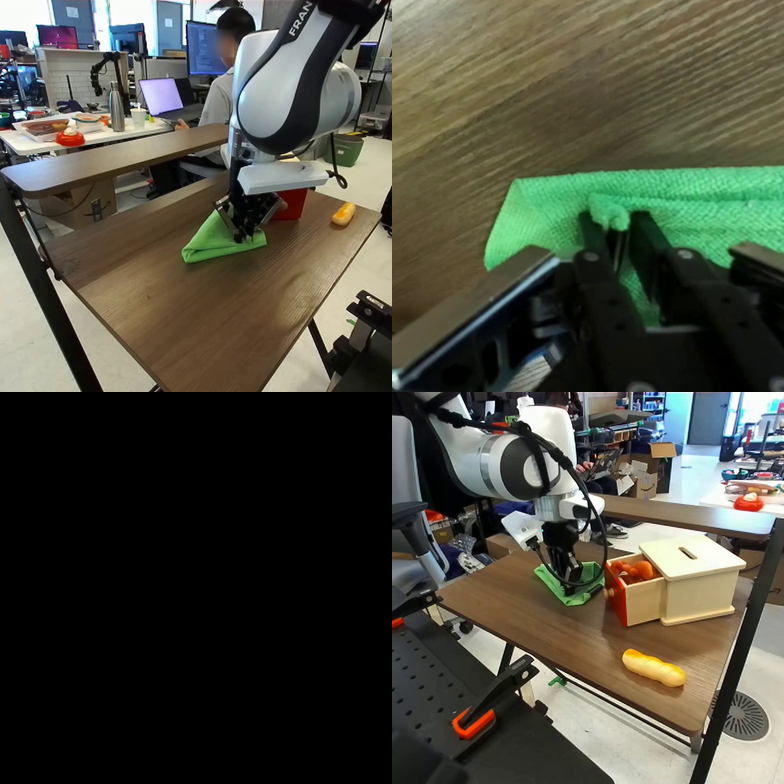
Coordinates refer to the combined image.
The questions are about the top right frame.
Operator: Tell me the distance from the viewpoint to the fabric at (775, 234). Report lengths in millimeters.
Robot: 166mm
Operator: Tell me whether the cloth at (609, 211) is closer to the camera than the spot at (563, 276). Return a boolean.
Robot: false
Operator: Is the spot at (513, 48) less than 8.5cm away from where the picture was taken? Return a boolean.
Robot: false
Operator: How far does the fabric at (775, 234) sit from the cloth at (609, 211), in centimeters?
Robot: 6.7cm
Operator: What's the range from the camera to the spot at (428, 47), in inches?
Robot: 5.8in
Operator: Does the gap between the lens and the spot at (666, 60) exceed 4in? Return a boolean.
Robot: true
